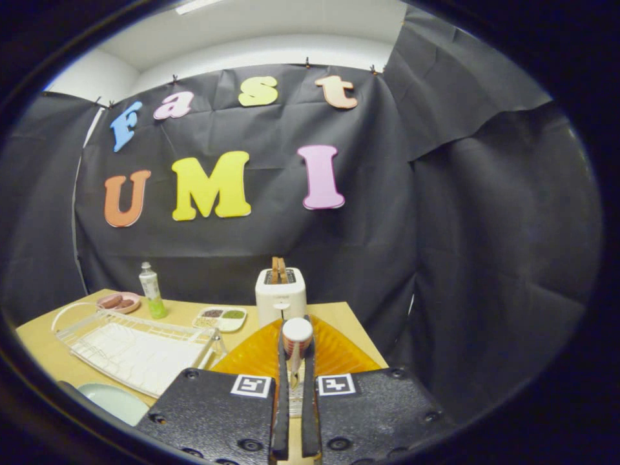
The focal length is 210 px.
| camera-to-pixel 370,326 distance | 85.9cm |
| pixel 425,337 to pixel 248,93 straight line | 150.0cm |
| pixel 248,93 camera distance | 75.0cm |
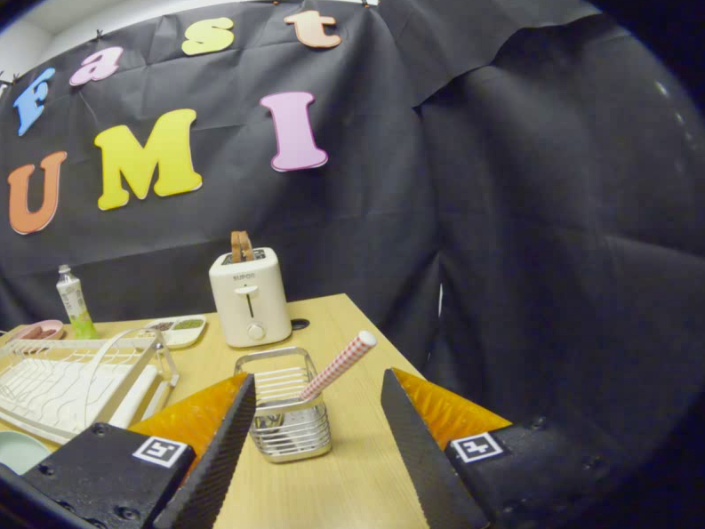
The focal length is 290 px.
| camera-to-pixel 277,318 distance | 46.8cm |
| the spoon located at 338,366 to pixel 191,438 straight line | 11.8cm |
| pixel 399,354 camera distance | 40.7cm |
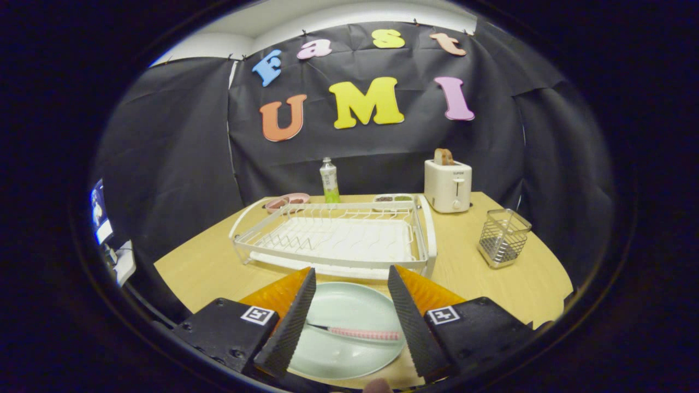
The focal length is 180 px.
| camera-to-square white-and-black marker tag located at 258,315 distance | 5.9cm |
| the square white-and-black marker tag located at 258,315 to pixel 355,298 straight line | 20.3cm |
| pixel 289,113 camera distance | 80.4cm |
